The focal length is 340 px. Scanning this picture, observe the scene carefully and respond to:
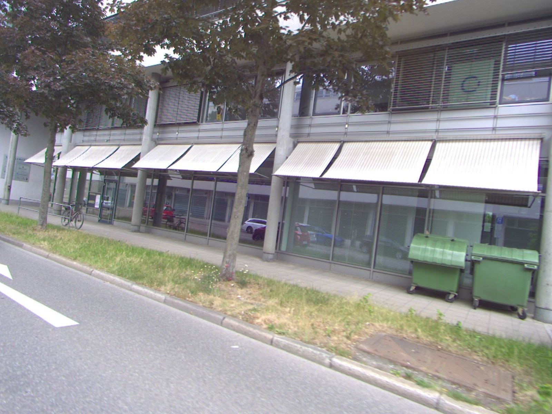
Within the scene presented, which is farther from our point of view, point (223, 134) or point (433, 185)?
point (223, 134)

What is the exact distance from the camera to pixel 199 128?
48.5 ft

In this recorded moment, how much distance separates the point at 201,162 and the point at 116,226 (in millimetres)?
7290

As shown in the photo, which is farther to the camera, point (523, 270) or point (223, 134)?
point (223, 134)

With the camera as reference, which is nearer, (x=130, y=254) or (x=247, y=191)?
(x=247, y=191)

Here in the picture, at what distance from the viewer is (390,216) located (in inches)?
402

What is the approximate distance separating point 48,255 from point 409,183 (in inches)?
338

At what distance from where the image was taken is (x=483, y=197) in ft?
29.2

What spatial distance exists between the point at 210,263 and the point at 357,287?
12.7 feet

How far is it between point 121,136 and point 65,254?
1165 cm

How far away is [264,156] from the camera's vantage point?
1164cm

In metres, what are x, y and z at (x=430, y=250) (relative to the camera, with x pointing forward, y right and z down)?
(8.09, 3.74, 1.02)

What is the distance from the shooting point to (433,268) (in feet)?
26.6

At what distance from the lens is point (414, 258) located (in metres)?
8.18

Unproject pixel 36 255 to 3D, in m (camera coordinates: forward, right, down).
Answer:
(8.07, -5.54, 1.09)

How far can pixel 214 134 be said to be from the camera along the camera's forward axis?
46.6 ft

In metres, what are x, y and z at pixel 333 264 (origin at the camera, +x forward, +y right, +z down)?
(10.66, 1.83, 1.75)

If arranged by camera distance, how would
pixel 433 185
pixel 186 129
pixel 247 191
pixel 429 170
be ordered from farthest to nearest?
pixel 186 129
pixel 429 170
pixel 433 185
pixel 247 191

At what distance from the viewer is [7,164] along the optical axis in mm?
26255

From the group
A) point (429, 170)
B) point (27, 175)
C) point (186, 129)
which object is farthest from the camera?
point (27, 175)

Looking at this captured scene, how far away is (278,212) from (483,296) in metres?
6.28

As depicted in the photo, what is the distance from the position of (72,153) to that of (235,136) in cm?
1144

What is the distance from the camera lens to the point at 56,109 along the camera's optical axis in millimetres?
11112
